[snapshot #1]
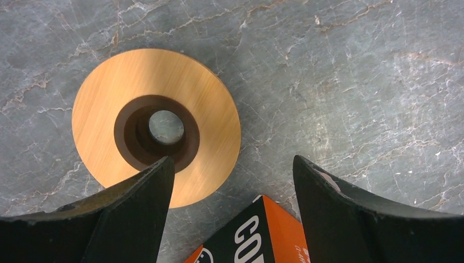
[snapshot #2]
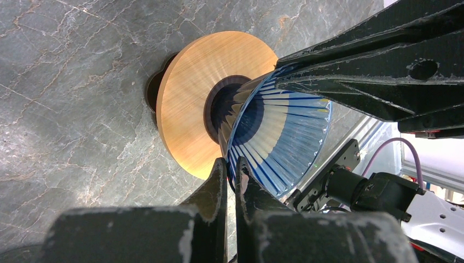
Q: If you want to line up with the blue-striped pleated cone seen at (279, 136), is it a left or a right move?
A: right
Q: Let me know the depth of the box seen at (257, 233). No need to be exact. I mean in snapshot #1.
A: 164 mm
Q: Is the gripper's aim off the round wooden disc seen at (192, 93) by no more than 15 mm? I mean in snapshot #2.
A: no
